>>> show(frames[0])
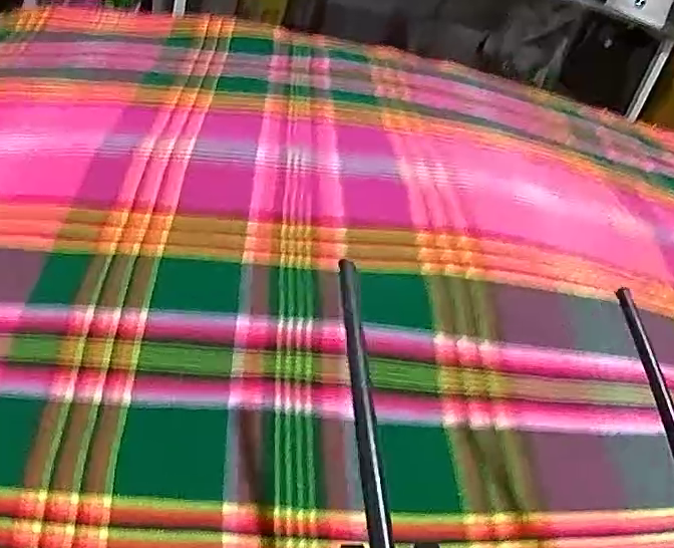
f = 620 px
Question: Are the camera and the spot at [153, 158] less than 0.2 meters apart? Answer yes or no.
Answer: No.

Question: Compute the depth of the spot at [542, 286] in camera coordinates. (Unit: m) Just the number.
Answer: 0.279

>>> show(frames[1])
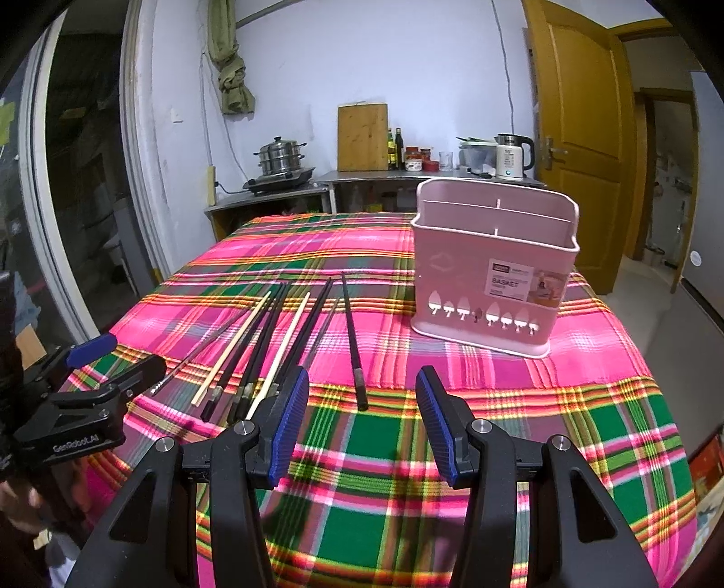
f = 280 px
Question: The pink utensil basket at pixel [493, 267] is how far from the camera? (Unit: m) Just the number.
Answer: 0.205

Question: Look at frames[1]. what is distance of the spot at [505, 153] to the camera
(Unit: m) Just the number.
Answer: 1.069

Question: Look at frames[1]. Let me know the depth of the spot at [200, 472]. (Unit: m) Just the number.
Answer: 0.060

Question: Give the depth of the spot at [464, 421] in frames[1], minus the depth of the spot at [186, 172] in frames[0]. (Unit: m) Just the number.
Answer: -0.220

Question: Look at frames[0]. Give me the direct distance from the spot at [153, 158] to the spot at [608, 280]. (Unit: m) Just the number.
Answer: 0.240

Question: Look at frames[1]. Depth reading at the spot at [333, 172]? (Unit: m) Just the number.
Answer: 1.539

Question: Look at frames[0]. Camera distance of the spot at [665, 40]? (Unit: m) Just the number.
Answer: 1.169

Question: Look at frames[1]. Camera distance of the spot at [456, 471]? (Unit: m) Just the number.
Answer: 0.061

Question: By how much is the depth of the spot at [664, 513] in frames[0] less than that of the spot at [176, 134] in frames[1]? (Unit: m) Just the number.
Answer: 0.812

